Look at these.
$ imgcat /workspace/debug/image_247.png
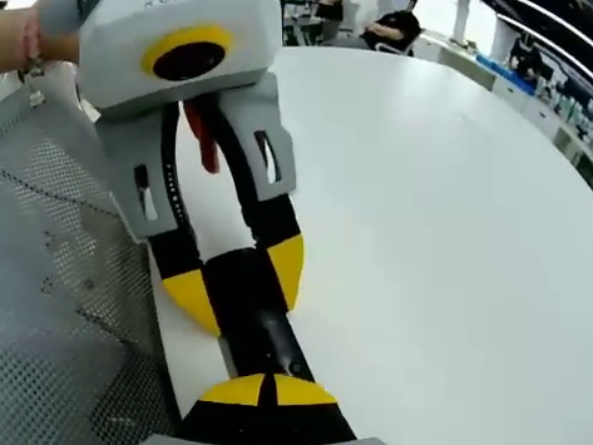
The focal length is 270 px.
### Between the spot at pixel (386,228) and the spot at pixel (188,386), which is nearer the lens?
The spot at pixel (188,386)

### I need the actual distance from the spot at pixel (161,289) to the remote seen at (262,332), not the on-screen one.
7.8 centimeters

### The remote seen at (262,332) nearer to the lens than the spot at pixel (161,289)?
Yes

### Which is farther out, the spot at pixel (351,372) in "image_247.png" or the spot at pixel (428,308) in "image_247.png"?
The spot at pixel (428,308) in "image_247.png"

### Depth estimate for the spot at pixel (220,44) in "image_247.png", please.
6.3 centimeters

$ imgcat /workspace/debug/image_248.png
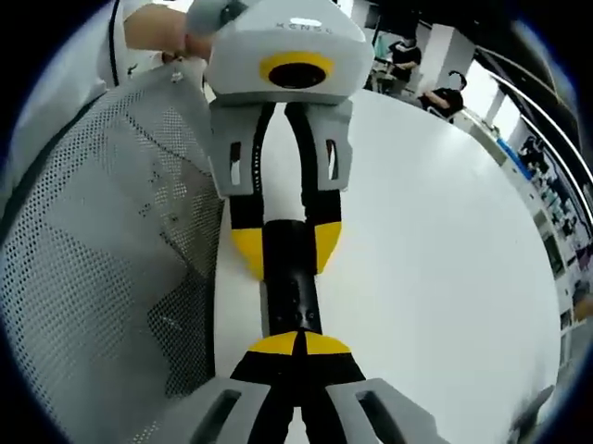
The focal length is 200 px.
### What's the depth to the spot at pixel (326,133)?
11.0 centimeters

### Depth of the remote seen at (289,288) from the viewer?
14.0 centimeters

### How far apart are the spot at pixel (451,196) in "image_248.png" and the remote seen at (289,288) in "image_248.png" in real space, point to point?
31.7 centimeters

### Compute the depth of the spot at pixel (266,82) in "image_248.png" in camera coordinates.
6.7 centimeters

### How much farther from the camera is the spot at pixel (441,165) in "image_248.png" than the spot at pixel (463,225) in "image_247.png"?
8.8 centimeters

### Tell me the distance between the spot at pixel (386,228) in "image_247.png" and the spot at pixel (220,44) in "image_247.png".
18.6 centimeters

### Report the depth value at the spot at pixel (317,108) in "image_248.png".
10.1 centimeters

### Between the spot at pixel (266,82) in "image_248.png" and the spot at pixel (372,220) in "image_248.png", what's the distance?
17.2 centimeters

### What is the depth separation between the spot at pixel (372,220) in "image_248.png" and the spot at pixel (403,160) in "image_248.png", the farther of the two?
8.4 centimeters

